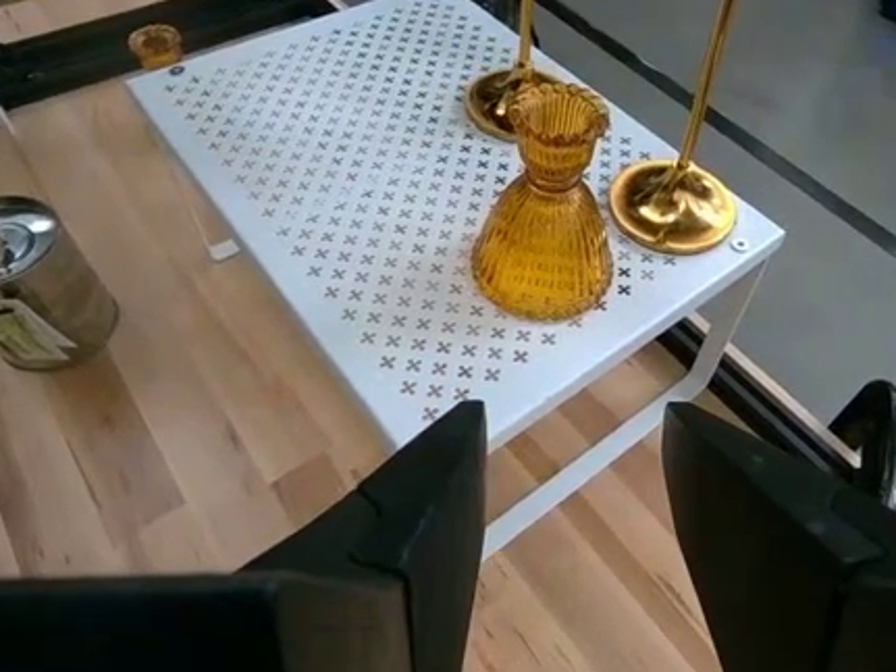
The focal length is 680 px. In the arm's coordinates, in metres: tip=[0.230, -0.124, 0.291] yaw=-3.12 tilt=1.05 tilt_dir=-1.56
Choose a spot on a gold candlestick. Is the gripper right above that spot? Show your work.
Gold candlestick: at (672, 204)
Going straight down, the gripper lands: below the picture
Gap right in the picture: about 0.065 m
Gap up in the picture: about 0.207 m
Picture right, in the arm's axes = (cos(yaw), sin(yaw)) = (cos(-3.12), sin(-3.12)) = (-1.000, -0.022)
Picture up, in the arm's axes = (-sin(yaw), cos(yaw)) = (0.022, -1.000)
Move = gap right * picture right + gap up * picture up = 0.065 * (-1.000, -0.022) + 0.207 * (0.022, -1.000) = (-0.060, -0.208) m
Goal = tip + move = (0.230, -0.124) + (-0.060, -0.208) = (0.170, -0.332) m
Length of the move = sqrt((-0.060)^2 + (-0.208)^2) = 0.216 m
Lined up (within 0.02 m)? 0.216 >= 0.02, so no
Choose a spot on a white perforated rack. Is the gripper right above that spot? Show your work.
White perforated rack: at (327, 142)
Going straight down, the gripper lands: below the picture
Gap right in the picture: about -0.120 m
Gap up in the picture: about 0.259 m
Picture right, in the arm's axes = (cos(yaw), sin(yaw)) = (cos(-3.12), sin(-3.12)) = (-1.000, -0.022)
Picture up, in the arm's axes = (-sin(yaw), cos(yaw)) = (0.022, -1.000)
Move = gap right * picture right + gap up * picture up = -0.120 * (-1.000, -0.022) + 0.259 * (0.022, -1.000) = (0.126, -0.256) m
Goal = tip + move = (0.230, -0.124) + (0.126, -0.256) = (0.356, -0.380) m
Length of the move = sqrt(0.126^2 + (-0.256)^2) = 0.285 m
Lined up (within 0.02 m)? 0.285 >= 0.02, so no
